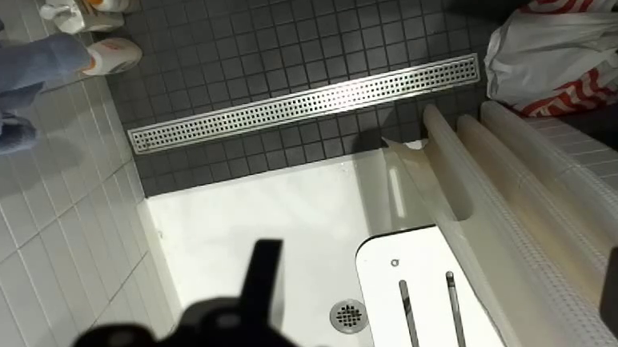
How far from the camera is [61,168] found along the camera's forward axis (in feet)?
4.33

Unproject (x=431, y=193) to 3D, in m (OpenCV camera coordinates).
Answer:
(0.269, 0.045, 1.278)

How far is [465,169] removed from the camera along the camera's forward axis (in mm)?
1190

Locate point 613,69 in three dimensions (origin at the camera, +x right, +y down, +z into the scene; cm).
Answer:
(73.4, -25.0, 139.5)

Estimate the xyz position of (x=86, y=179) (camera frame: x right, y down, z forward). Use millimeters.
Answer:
(-530, 16, 1429)

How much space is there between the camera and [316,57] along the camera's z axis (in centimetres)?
159.1

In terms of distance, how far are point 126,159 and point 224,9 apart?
507mm

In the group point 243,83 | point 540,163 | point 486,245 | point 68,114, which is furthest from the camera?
point 243,83

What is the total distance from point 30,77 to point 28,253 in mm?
366

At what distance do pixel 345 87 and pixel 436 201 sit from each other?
49.9 centimetres

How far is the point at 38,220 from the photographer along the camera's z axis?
117.9cm

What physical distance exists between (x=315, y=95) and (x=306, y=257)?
19.50 inches

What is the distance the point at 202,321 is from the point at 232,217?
1660mm

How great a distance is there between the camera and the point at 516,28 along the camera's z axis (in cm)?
145.7

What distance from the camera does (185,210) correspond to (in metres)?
1.76

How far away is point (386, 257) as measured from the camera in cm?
120.0

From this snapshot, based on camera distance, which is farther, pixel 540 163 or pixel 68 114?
pixel 68 114

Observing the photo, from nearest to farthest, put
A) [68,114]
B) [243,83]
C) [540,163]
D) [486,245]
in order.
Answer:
[486,245]
[540,163]
[68,114]
[243,83]

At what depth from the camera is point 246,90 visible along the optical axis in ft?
5.35

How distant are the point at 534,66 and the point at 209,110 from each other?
870 mm

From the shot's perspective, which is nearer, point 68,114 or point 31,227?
point 31,227

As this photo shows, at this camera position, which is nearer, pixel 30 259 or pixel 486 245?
pixel 486 245

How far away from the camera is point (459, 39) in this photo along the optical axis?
1.55 m
